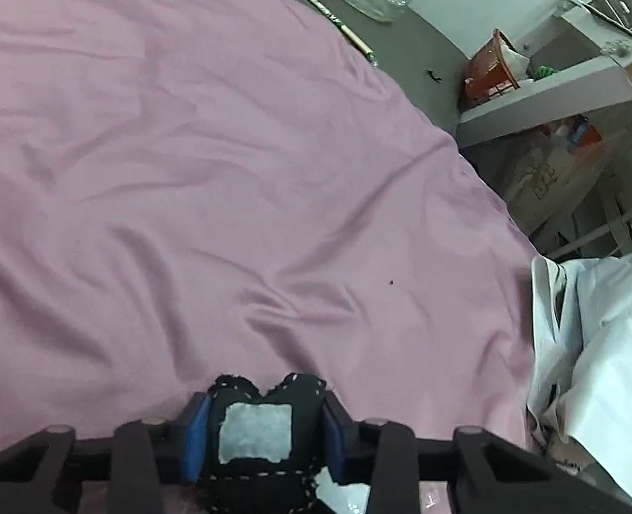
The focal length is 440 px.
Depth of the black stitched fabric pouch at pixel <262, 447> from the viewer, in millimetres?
119 millimetres
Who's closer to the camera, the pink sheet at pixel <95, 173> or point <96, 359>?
Point <96, 359>
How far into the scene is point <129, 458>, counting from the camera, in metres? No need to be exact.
0.07 metres
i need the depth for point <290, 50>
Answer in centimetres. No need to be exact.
30 centimetres
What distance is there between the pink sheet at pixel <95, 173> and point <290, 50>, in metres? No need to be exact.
0.19 metres
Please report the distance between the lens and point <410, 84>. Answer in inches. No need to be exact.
20 inches
